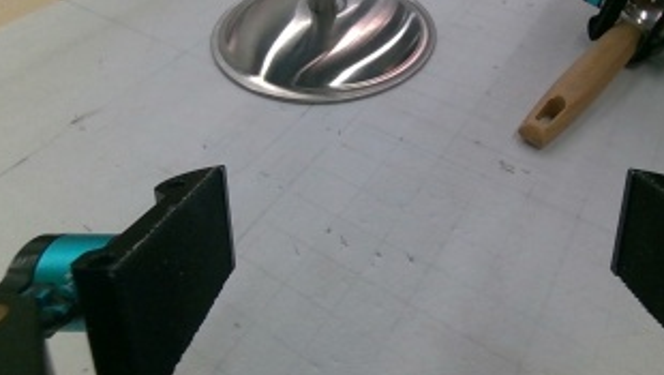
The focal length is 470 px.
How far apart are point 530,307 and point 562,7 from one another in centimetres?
24.7

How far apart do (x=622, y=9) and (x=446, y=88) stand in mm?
132

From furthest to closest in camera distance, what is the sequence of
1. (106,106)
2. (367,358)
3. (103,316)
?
(106,106)
(367,358)
(103,316)

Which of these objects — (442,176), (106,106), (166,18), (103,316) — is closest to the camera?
(103,316)

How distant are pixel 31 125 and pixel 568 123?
0.967 ft

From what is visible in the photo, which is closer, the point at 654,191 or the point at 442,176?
the point at 654,191

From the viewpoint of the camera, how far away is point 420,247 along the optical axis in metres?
0.204

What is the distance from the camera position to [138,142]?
10.09 inches

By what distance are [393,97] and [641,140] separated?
0.457ft

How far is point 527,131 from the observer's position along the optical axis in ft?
0.775

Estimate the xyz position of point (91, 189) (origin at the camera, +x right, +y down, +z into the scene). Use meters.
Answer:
(-0.116, 0.001, 0.237)

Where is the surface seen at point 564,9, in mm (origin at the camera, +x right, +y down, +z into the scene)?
(172, -131, 322)

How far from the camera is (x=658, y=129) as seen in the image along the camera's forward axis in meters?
0.242

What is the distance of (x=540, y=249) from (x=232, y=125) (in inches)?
6.71

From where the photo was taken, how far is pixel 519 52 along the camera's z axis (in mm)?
291

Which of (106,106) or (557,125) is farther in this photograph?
(106,106)

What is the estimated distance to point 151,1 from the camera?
349mm

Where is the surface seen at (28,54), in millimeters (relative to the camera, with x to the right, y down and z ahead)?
(-192, -85, 312)

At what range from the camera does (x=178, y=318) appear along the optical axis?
3.25 inches

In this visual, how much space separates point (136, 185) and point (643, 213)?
0.715ft

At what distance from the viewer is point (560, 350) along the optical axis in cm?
17.2

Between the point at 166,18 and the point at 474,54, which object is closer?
the point at 474,54

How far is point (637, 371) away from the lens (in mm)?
165
